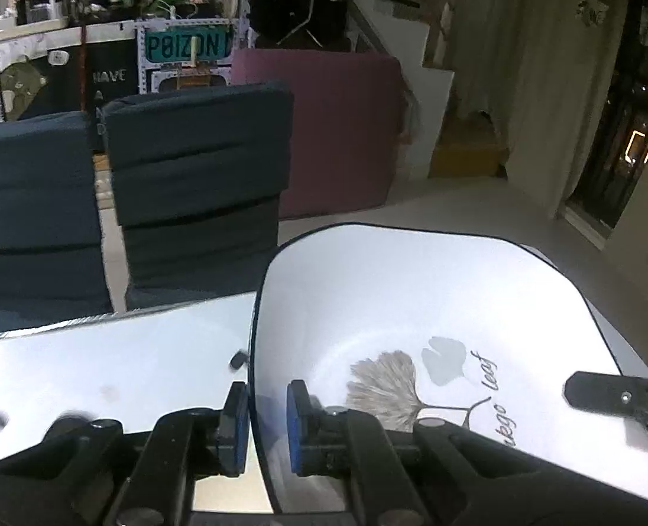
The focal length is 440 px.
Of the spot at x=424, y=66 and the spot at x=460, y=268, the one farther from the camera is the spot at x=424, y=66.
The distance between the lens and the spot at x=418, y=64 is 2.1 meters.
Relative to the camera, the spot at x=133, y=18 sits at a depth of 1.5 meters.
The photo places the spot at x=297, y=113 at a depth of 1.7 meters.
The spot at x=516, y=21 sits 2.4 meters from the camera.
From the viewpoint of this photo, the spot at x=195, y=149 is 0.8 meters away.
